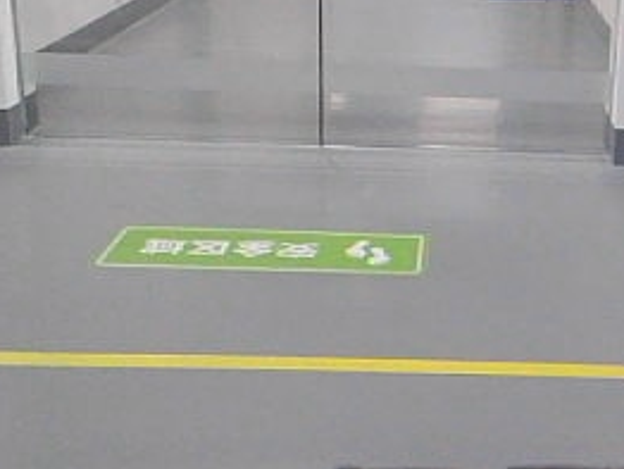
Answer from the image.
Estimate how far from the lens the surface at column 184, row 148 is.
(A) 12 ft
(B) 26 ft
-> (A) 12 ft
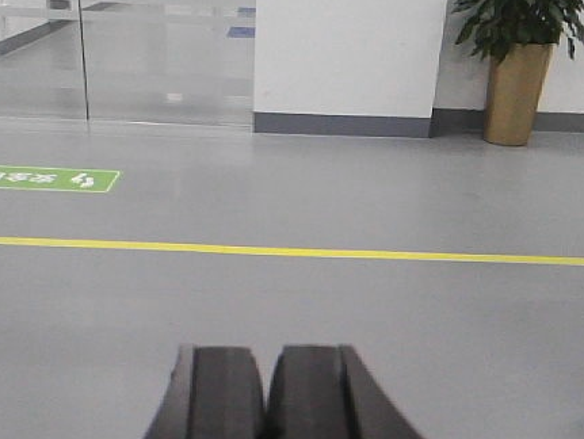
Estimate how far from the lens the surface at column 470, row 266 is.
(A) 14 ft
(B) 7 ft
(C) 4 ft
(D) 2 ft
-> (B) 7 ft
